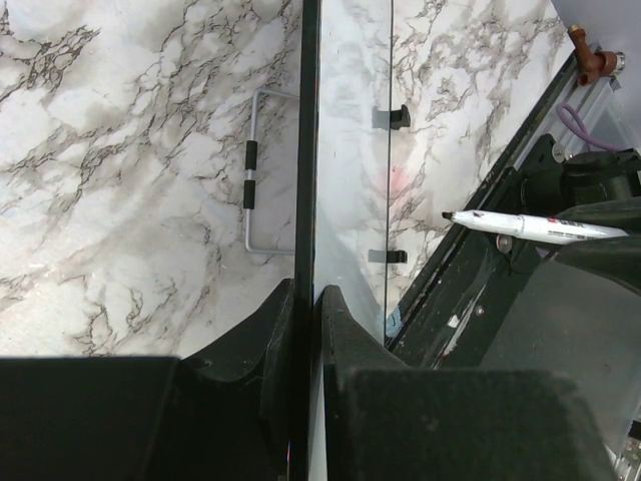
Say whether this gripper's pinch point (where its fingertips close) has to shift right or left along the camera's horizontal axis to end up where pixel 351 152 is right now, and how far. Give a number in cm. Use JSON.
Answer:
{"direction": "right", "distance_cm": 1.9}

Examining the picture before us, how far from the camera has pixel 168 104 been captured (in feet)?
1.09

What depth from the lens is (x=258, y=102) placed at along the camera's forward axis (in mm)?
369

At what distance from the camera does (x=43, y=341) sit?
0.946 ft

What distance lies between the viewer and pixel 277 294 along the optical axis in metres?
0.13

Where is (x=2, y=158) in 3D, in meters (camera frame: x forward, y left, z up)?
(0.278, 0.230, 0.062)

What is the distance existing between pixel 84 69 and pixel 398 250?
33.7 cm

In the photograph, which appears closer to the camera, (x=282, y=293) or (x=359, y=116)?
(x=282, y=293)

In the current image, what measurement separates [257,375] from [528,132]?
1.980 ft

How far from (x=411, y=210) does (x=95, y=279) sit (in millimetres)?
324

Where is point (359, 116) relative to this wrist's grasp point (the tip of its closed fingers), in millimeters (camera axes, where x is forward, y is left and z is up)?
(36, -23, 79)

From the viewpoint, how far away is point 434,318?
0.47 m

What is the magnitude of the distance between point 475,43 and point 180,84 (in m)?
0.39

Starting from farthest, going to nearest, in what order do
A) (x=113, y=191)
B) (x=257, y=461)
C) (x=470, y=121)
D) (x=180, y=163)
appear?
(x=470, y=121), (x=180, y=163), (x=113, y=191), (x=257, y=461)

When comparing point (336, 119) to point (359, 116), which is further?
point (359, 116)

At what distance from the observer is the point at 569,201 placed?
1.582 feet

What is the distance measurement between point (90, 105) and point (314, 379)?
298 mm

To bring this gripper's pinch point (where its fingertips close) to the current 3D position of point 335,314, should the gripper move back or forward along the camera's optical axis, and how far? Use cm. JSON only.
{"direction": "back", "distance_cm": 3.9}

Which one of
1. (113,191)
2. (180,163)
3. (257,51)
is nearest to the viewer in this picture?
(113,191)

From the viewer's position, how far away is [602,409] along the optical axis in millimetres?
632

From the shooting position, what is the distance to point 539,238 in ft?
0.55

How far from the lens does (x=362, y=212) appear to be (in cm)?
20.5

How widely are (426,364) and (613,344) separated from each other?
411 mm

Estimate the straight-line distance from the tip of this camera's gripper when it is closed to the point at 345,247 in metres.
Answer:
0.03

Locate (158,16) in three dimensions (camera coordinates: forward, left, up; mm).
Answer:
(328, 139, 193)

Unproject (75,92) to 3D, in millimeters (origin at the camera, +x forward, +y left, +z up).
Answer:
(299, 191, 118)

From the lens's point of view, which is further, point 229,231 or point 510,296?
point 510,296
